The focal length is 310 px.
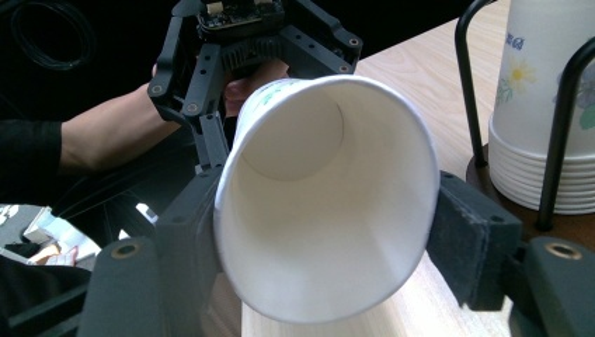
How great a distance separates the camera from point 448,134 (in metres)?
0.287

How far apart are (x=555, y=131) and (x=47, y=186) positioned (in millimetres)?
479

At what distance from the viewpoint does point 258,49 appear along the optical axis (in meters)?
0.176

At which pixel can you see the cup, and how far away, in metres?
(323, 211), 0.131 metres

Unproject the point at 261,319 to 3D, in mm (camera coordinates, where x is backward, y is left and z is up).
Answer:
(-217, 25, -107)

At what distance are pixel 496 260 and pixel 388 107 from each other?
4.6 centimetres

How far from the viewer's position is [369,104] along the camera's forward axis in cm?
9.4

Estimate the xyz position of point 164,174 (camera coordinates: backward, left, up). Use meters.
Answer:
(-0.419, 0.181, -0.008)

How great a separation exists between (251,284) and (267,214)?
4.2 centimetres

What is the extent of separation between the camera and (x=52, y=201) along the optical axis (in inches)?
14.99

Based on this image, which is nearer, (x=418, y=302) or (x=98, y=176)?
(x=418, y=302)

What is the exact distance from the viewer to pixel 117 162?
38.2cm

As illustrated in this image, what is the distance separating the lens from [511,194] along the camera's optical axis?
196 mm

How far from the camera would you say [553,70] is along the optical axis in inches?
5.48

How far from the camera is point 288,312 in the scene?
3.34 inches

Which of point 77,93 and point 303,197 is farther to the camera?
point 77,93

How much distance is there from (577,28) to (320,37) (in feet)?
0.378

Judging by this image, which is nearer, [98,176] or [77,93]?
[98,176]
